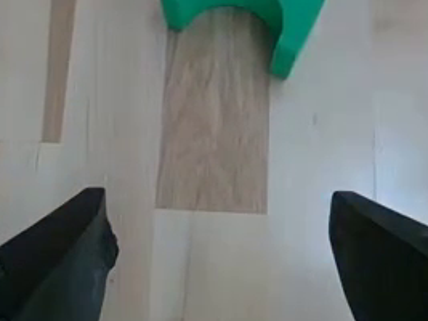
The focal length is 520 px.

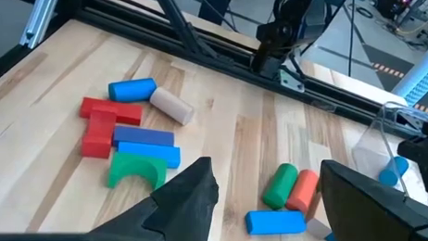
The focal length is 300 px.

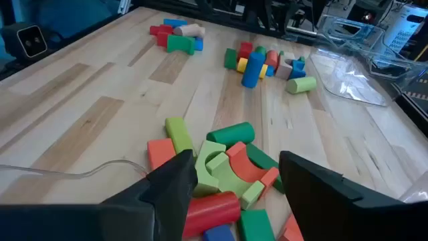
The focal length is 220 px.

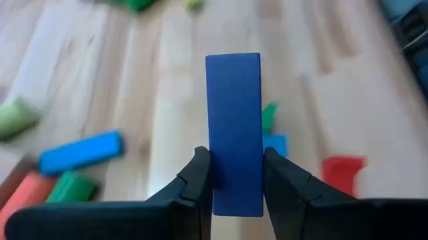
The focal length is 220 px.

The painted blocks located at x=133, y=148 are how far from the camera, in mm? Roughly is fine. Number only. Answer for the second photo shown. 372
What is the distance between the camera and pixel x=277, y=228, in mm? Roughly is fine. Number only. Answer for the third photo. 226
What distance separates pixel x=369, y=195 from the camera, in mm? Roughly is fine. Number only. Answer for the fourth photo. 216
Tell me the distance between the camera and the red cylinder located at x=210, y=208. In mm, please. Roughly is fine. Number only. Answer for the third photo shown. 200
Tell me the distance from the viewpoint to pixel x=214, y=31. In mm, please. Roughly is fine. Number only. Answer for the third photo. 638
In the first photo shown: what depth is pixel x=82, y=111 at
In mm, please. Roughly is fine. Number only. 226
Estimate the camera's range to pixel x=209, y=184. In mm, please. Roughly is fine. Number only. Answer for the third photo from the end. 92
